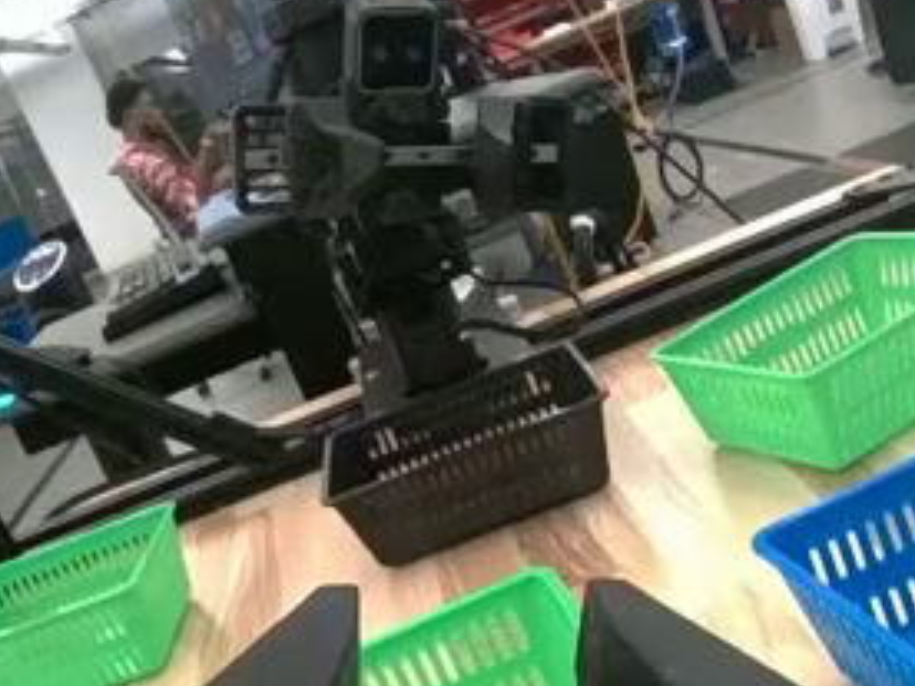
how long the black basket at pixel (x=449, y=468) is? Report lengths in inches. Leave out the unit.
=> 5.6
I'm wondering how far the black basket at pixel (x=449, y=468) is from the green basket at pixel (x=883, y=346). Report lengths in inches. Leave out the unit.
=> 8.3
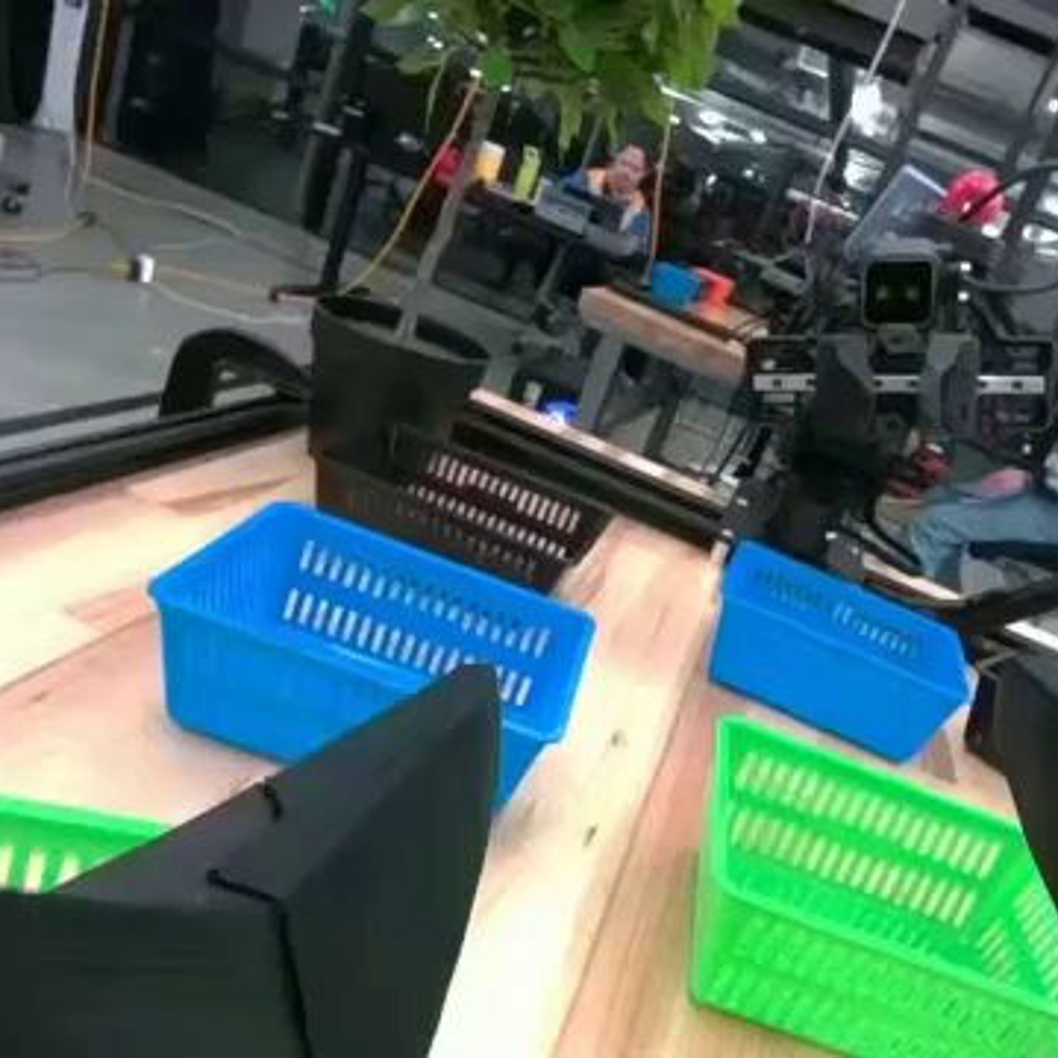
I'm wondering how far the blue basket at pixel (x=824, y=650) is from the black pot at pixel (x=389, y=383). Report lengths in inches. Leave out the unit.
=> 12.4
